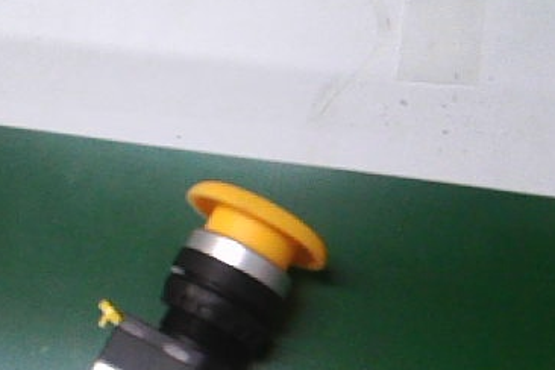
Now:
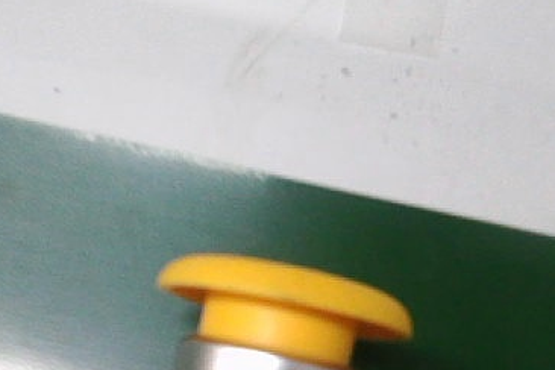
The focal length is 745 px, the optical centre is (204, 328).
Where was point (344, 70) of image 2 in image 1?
[402, 101]
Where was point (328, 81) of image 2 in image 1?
[389, 111]
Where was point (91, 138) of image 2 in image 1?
[220, 156]
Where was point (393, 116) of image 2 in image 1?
[444, 132]
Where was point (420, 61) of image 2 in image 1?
[464, 89]
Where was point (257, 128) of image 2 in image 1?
[335, 151]
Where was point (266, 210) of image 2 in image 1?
[346, 194]
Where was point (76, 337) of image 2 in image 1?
hidden
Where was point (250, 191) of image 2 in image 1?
[335, 182]
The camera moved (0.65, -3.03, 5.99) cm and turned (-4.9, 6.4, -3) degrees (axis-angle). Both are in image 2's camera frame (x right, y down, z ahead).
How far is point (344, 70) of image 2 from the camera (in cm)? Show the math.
Match in image 1: (402, 101)
Lens distortion: small
With the camera's turn undone = (402, 101) rotated by (4.9, -6.4, 3) degrees = (333, 45)
Shift in y = 45 - 70 = -25 px
Pixels from centre = 45 - 328 = -283 px
Depth = (focal length × move down - pixels from centre × move ahead) / shift = (745 × (-3.03) - (-283) × 5.99) / (-25) = (-2257.35 - (-1695.17)) / (-25) = -562.18 / (-25) = 22.5 cm
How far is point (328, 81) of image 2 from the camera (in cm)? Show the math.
Match in image 1: (389, 111)
Lens distortion: small
With the camera's turn undone = (389, 111) rotated by (4.9, -6.4, 3) degrees = (319, 54)
Shift in y = 54 - 81 = -27 px
Pixels from centre = 54 - 328 = -274 px
Depth = (focal length × move down - pixels from centre × move ahead) / shift = (745 × (-3.03) - (-274) × 5.99) / (-27) = (-2257.35 - (-1641.26)) / (-27) = -616.09 / (-27) = 22.8 cm
